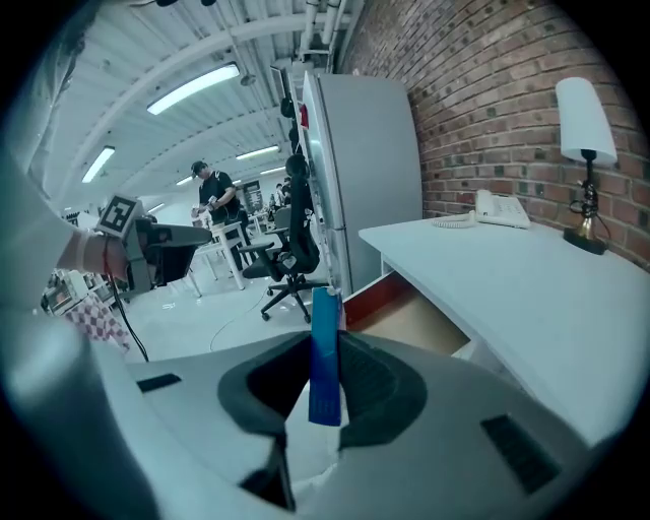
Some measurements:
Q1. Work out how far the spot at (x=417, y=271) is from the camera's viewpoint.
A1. around 187 millimeters

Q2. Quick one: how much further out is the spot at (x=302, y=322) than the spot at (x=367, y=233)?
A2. around 712 millimeters

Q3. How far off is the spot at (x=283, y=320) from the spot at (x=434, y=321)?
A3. around 1075 millimeters

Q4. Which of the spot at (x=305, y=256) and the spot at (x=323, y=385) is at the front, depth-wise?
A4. the spot at (x=323, y=385)

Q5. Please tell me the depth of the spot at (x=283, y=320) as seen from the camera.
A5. around 1151 millimeters

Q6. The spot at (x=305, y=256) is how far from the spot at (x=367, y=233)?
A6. around 686 millimeters

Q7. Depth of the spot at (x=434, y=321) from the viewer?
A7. around 323 millimeters

